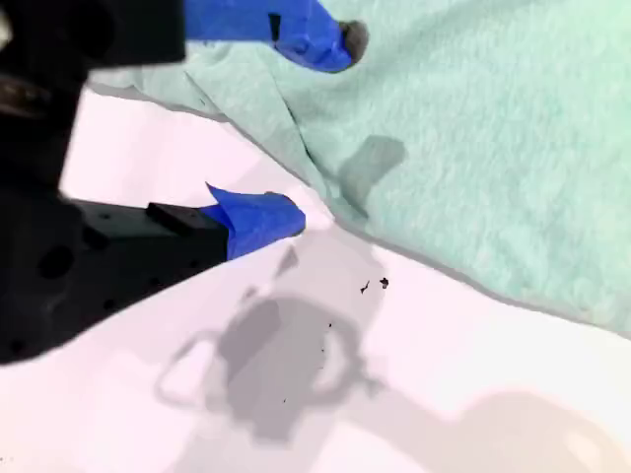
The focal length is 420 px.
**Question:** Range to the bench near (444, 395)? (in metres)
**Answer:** Depth: 0.128 metres.

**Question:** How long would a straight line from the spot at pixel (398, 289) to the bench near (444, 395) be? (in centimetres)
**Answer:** I get 3.7 centimetres.

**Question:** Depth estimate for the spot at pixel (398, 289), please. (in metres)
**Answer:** It's 0.141 metres away.

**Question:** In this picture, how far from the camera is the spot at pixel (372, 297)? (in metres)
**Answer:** Around 0.144 metres.

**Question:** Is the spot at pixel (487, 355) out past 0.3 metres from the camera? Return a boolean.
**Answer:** False

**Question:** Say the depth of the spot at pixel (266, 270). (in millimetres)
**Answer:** The depth is 164 millimetres.

